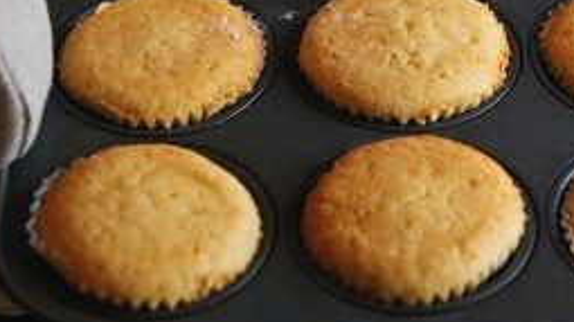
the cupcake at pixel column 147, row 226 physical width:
0.069 m.
